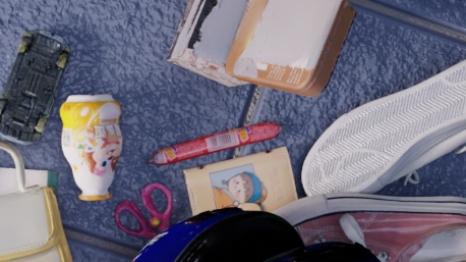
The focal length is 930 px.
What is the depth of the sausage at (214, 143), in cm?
100.4
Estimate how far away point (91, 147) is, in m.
0.940
